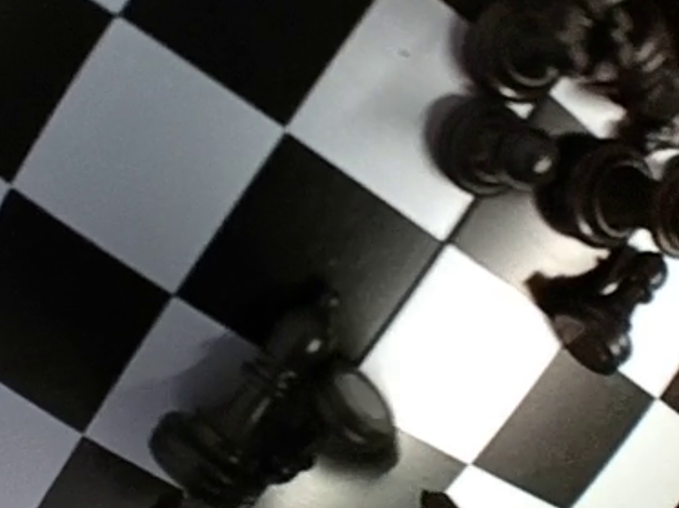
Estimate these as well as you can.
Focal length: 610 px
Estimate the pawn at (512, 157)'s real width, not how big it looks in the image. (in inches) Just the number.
0.5
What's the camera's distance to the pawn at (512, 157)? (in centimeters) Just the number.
7.8
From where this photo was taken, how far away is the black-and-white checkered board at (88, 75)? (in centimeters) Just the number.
8.9
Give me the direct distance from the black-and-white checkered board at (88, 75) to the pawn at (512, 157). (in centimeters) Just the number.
6.3
